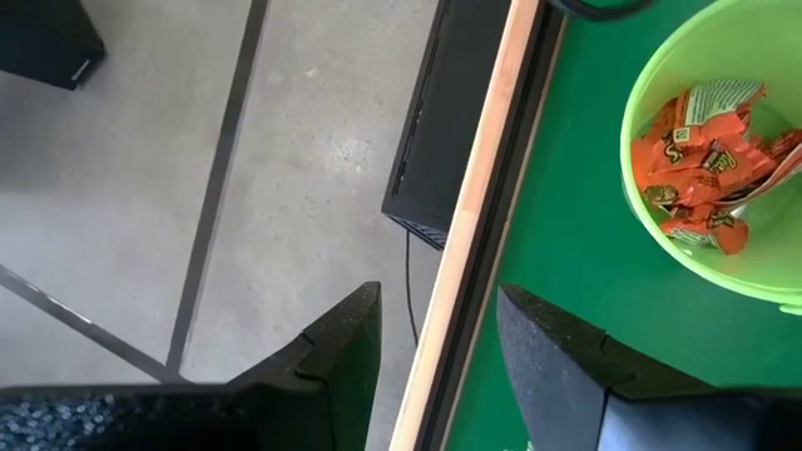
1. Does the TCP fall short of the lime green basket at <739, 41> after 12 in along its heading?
No.
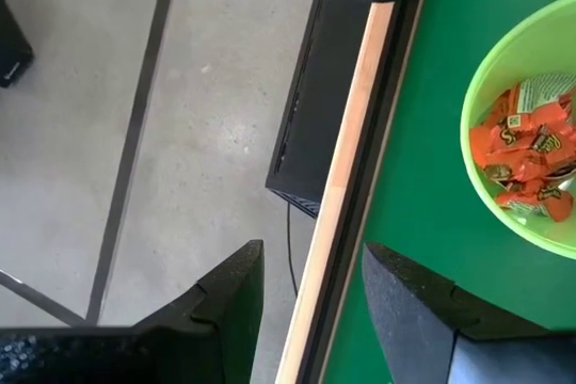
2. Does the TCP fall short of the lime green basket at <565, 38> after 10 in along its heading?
No.
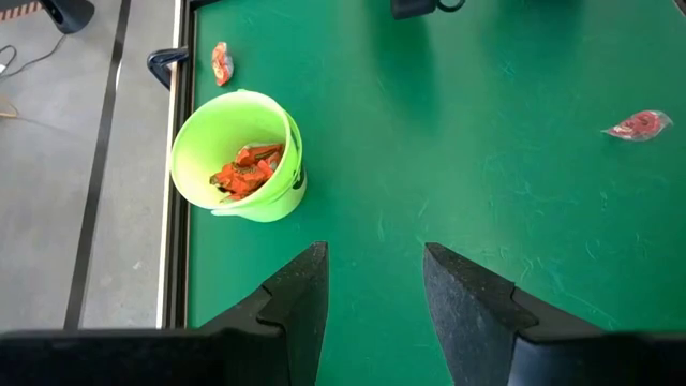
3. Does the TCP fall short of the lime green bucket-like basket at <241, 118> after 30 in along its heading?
No.
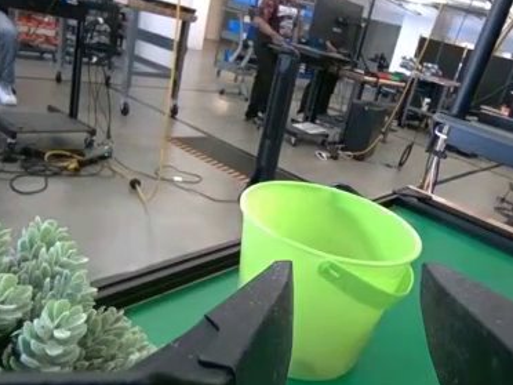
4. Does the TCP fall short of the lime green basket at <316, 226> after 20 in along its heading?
No.
